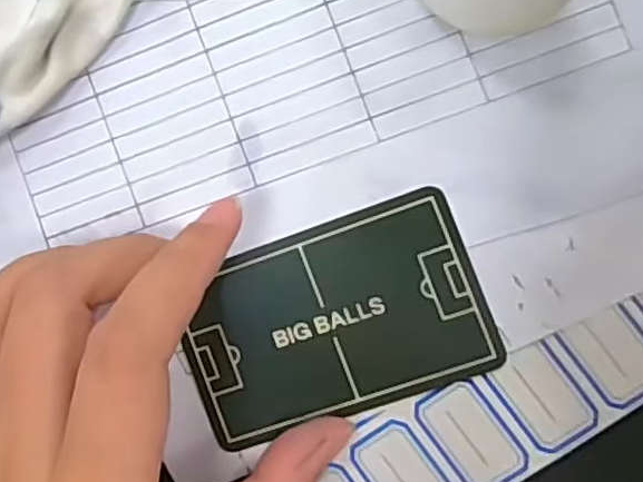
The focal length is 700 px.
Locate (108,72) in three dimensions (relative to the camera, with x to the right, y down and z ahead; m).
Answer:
(-0.063, -0.050, 0.197)

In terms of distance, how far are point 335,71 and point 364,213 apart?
41 mm

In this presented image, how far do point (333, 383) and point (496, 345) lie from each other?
0.150 feet

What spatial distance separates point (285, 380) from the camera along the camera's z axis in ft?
0.692

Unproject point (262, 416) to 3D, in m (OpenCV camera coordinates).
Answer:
(-0.019, 0.051, 0.212)

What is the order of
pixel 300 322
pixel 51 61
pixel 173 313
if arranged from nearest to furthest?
pixel 173 313 < pixel 51 61 < pixel 300 322

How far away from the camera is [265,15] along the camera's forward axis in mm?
199

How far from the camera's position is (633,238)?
0.212 metres

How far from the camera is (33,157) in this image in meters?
0.200

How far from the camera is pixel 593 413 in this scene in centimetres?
21.9

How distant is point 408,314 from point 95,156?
101 mm

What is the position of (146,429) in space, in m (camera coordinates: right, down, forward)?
(-0.038, 0.041, 0.151)

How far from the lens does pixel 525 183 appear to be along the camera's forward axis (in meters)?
0.209

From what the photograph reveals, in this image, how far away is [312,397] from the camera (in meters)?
0.211

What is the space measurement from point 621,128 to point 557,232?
0.105 feet

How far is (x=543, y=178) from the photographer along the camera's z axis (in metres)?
0.209

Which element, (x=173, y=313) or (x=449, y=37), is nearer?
(x=173, y=313)

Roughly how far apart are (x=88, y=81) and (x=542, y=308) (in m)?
0.143

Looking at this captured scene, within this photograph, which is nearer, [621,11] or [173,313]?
[173,313]

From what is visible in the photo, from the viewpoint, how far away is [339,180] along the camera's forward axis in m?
0.207

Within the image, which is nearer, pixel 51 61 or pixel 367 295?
pixel 51 61

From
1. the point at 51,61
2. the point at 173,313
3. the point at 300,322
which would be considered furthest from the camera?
the point at 300,322

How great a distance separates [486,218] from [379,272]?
1.28 inches
